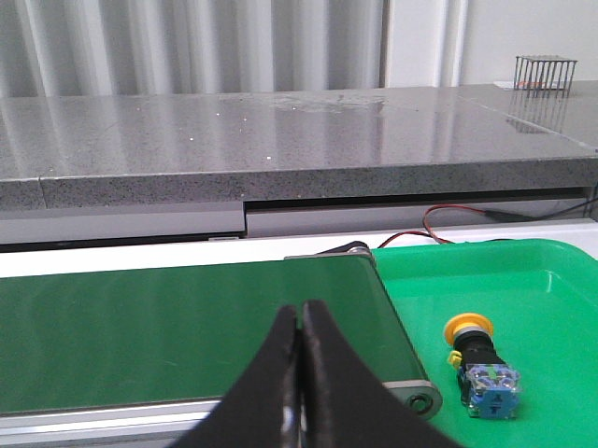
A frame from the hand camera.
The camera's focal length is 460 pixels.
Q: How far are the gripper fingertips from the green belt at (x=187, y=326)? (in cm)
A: ~22.7 cm
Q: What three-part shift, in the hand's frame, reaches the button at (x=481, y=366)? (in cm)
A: 13.2 cm right, 15.4 cm down and 18.2 cm forward
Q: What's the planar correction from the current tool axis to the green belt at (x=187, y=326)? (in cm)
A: 8.1 cm left and 11.7 cm down
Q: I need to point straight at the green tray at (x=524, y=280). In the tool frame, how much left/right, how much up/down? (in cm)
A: 23.8 cm right and 17.0 cm down
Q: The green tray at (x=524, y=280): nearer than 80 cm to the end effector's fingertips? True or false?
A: True
